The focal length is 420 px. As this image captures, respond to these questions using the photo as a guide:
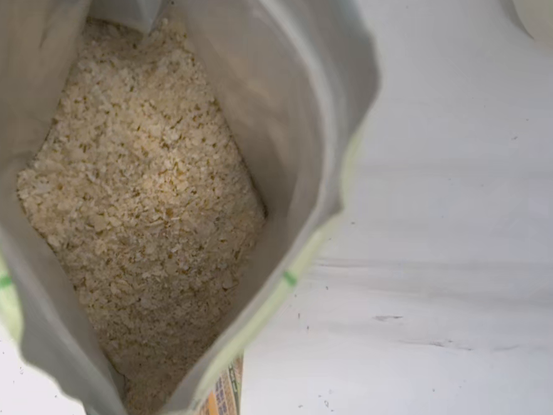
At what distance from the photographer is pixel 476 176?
314mm

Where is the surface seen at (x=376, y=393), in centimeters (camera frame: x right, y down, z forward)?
(5.9, 11.1, 28.6)

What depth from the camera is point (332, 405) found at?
279 millimetres

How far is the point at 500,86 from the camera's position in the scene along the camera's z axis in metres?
0.323

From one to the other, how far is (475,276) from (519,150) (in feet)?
0.256

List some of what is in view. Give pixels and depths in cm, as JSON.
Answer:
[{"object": "white bowl", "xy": [542, 1], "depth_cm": 29.4}]

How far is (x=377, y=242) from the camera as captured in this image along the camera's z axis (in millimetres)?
296

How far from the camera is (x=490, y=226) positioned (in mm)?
313

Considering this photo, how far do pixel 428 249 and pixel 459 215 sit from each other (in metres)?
0.027

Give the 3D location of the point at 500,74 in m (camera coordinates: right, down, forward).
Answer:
(0.130, -0.074, 0.324)

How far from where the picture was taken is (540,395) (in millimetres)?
309

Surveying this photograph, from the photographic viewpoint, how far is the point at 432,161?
0.309 metres

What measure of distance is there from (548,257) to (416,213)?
0.271 feet

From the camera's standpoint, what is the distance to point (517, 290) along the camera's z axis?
0.312 meters

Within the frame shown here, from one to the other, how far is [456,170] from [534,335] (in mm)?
106
